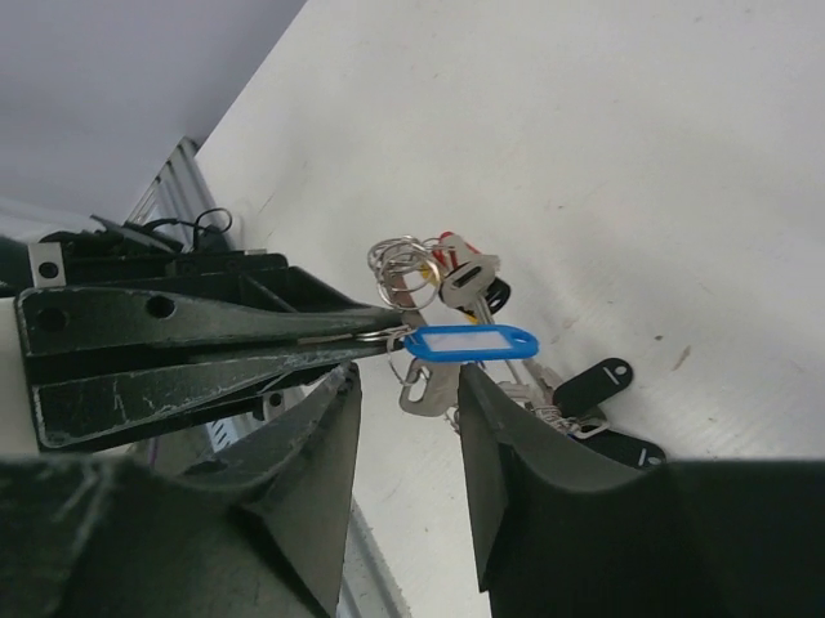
How far are you from the blue tag located at <473, 341>? Measure from the fingertips. Reply in plain English.
Answer:
Distance from the fingertips to the blue tag located at <473, 341>: 31 millimeters.
